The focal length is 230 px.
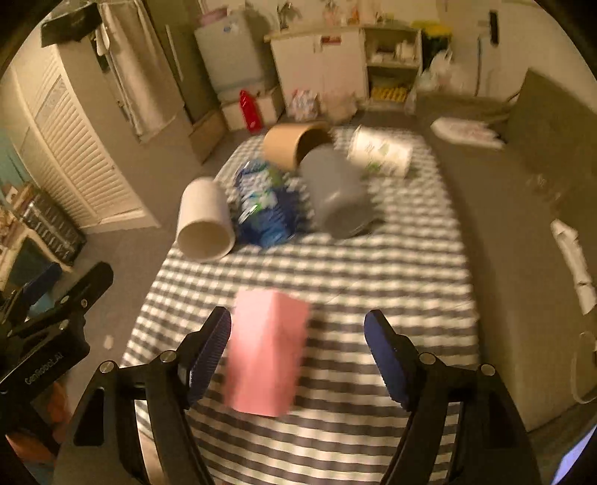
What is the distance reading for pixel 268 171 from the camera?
26.5 centimetres

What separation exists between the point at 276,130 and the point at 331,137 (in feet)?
0.281

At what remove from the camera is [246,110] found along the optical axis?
1.578 metres

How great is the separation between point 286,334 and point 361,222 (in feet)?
0.473

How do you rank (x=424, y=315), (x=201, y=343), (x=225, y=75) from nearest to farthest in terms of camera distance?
(x=201, y=343) → (x=424, y=315) → (x=225, y=75)

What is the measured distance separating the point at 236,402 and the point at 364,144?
0.321 m

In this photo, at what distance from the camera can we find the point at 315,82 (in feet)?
4.941

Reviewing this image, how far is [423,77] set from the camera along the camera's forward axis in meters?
1.247

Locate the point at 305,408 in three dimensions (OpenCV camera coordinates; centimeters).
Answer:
(0.6, 13.6, 16.4)

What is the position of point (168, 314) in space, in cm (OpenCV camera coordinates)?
(-16.2, 7.9, 24.6)

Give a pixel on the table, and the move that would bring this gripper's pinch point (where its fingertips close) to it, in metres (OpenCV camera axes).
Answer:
(374, 283), offset (0.075, -0.003, 0.094)

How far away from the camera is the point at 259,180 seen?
0.255 metres

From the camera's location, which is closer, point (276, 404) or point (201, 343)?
point (201, 343)

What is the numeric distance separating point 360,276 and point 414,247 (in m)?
0.074

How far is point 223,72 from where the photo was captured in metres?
1.399

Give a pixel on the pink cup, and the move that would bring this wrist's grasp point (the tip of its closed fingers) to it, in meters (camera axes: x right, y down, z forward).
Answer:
[266, 350], offset (-0.023, 0.034, 0.021)

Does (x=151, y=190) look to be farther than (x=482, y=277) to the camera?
Yes

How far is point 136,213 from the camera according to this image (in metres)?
1.175

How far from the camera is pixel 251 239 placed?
0.264 m
